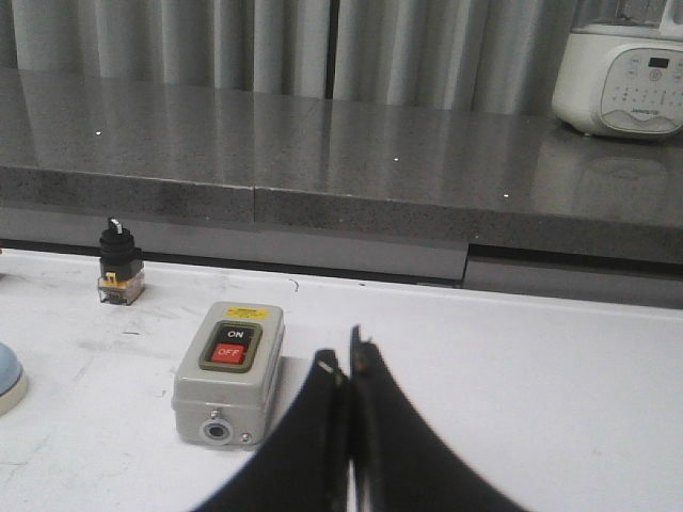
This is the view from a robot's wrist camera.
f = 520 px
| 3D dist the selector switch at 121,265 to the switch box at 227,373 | 0.20 m |
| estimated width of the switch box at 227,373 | 0.07 m |
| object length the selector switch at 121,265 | 0.07 m |
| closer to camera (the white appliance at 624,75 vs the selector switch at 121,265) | the selector switch |
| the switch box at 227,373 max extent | 0.11 m |
